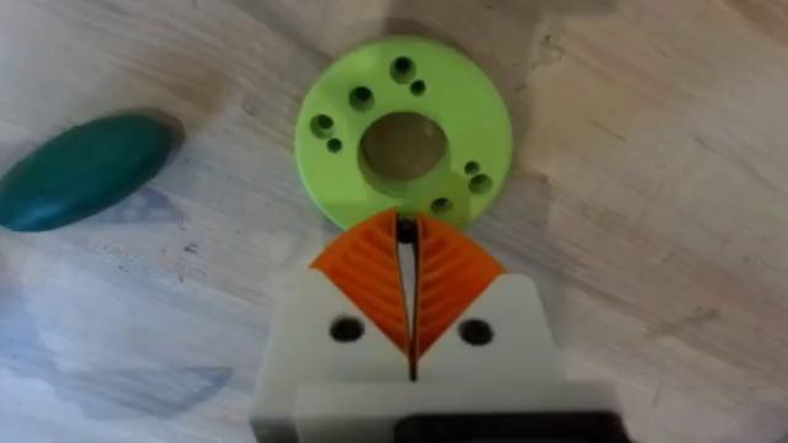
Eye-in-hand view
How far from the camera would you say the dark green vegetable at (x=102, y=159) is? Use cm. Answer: ~17.8 cm
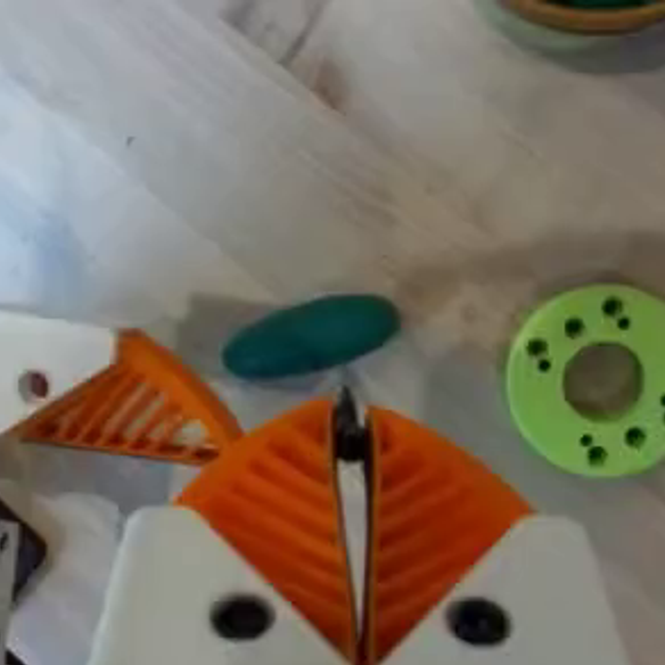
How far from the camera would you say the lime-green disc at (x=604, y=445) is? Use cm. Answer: ~38.4 cm
